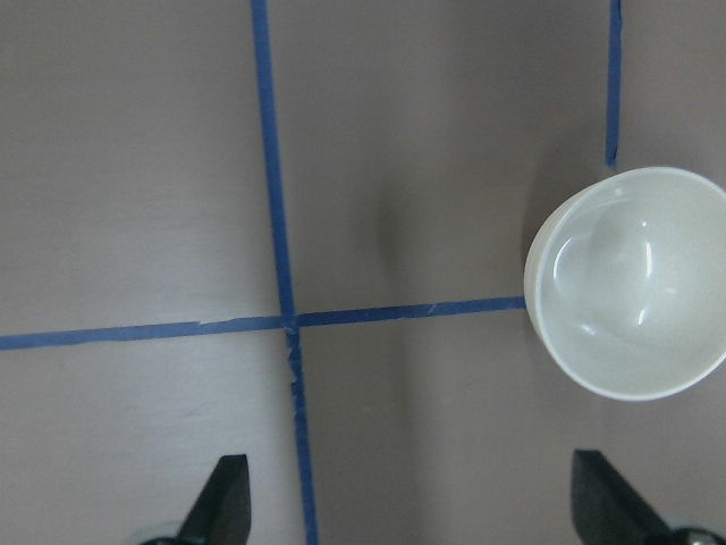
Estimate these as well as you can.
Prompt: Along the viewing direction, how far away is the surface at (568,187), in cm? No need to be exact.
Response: 38 centimeters

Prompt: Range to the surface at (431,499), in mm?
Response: 417 millimeters

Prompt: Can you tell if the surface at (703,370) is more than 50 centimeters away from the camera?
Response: no

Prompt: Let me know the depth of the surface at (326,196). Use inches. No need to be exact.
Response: 14 inches

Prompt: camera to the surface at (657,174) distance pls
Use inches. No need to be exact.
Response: 13 inches

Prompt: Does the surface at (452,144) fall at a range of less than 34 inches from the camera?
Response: yes

